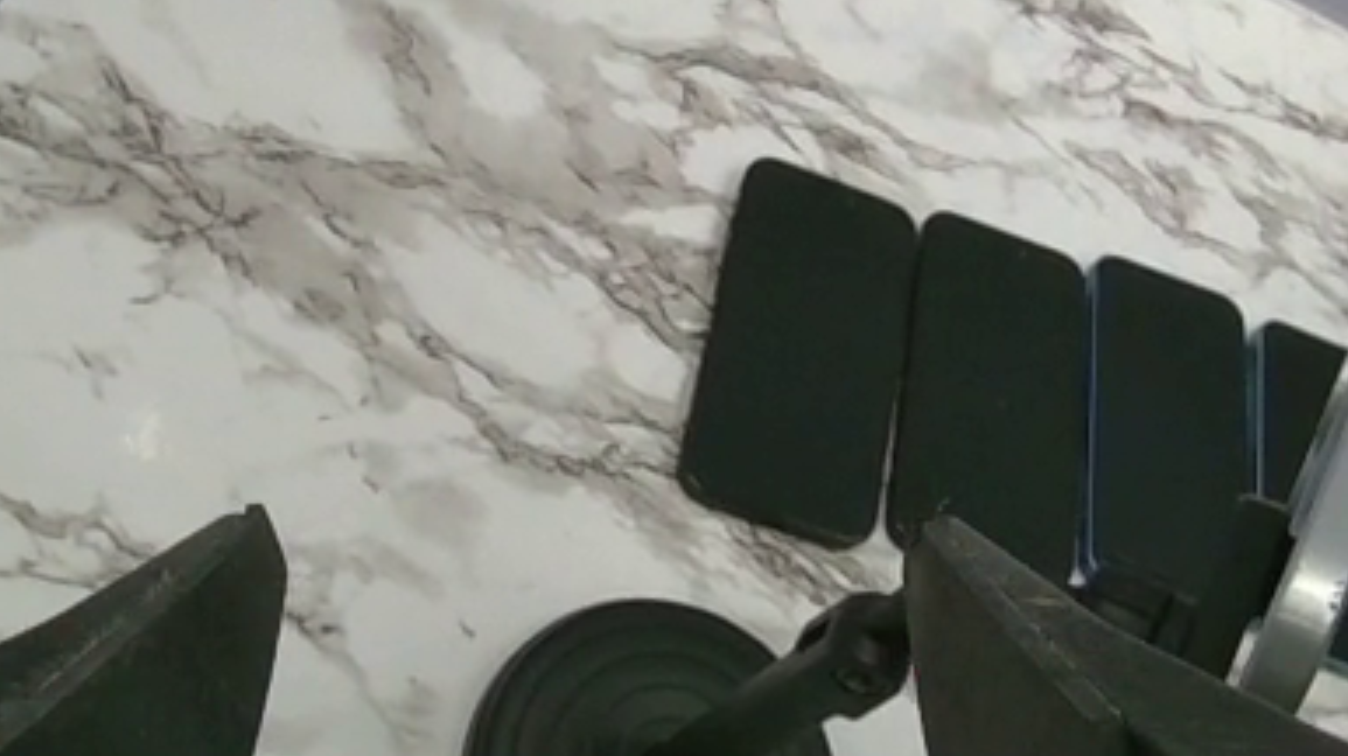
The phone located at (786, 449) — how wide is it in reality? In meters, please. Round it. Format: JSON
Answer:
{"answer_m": 0.07}
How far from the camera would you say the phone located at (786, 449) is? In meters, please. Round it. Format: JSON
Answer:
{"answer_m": 0.47}
